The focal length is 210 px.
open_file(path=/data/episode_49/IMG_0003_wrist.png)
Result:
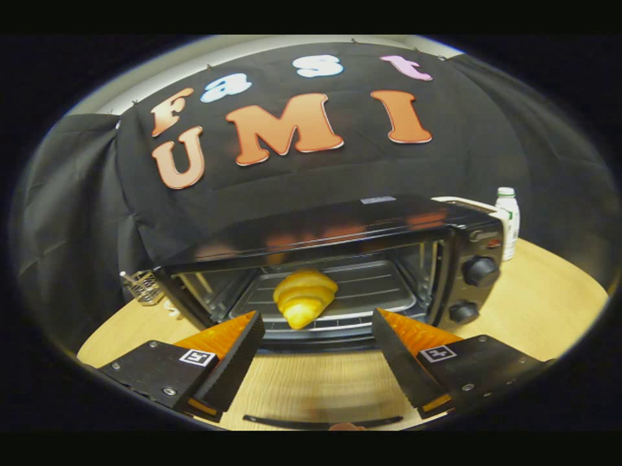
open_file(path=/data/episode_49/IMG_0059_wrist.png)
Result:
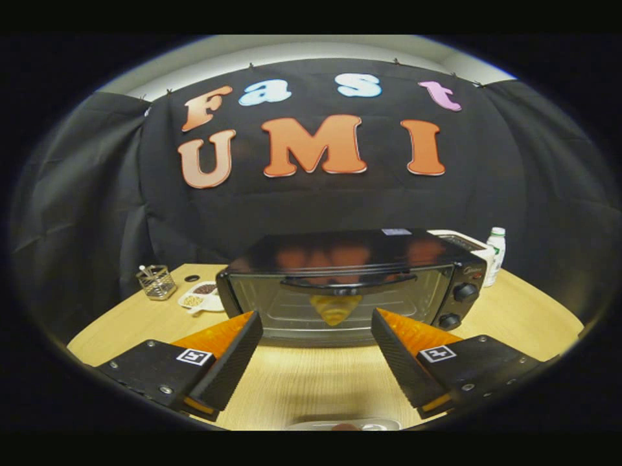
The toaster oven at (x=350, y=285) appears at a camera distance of 21.2 cm.
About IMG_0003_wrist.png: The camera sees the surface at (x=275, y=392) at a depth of 17.6 cm.
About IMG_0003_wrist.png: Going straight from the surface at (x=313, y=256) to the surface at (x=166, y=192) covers 93.7 cm.
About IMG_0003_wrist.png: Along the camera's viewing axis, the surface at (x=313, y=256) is 16.0 cm out.
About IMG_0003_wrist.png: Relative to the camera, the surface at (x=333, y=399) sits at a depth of 15.7 cm.
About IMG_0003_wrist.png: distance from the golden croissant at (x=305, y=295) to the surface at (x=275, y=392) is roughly 14.8 cm
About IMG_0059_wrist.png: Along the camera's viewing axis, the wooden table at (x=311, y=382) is 22.9 cm out.
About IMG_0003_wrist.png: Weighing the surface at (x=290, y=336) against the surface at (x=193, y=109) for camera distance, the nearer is the surface at (x=290, y=336).
